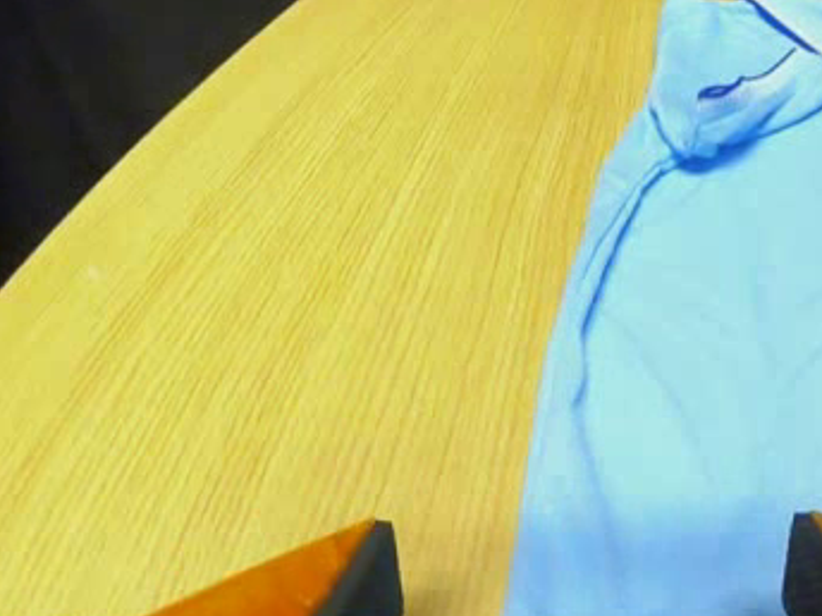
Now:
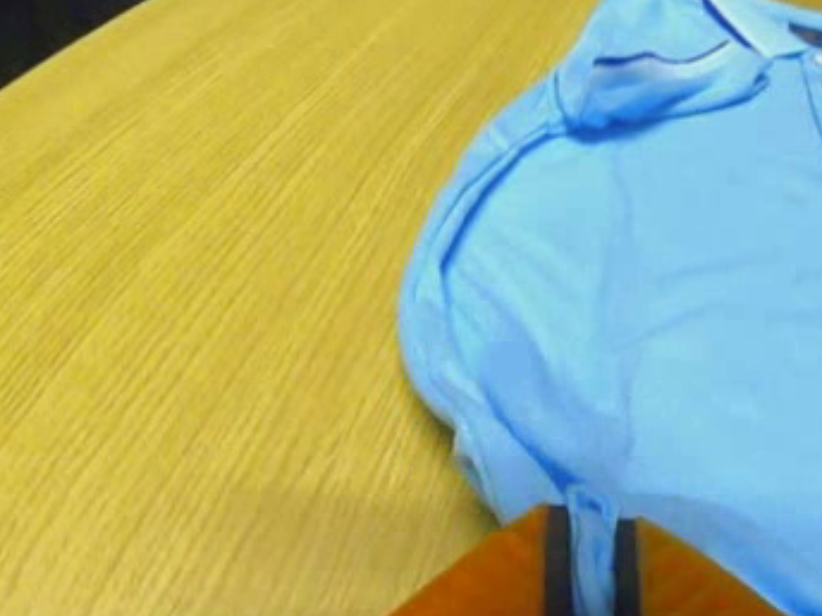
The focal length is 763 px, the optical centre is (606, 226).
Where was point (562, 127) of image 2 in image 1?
[673, 161]
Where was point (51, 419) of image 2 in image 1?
[268, 537]
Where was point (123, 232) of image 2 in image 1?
[278, 332]
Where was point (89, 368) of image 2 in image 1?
[292, 479]
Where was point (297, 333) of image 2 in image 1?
[492, 409]
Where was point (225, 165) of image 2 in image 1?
[359, 246]
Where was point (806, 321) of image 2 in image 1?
out of view
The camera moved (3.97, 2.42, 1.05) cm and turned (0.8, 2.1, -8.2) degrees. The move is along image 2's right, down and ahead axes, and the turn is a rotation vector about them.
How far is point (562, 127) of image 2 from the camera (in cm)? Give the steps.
In image 1: (673, 161)
Lens distortion: too large to triangulate
Depth by eye: about 32.0 cm
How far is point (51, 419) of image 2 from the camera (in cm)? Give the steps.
In image 1: (268, 537)
Lens distortion: too large to triangulate
Depth by eye: about 16.1 cm
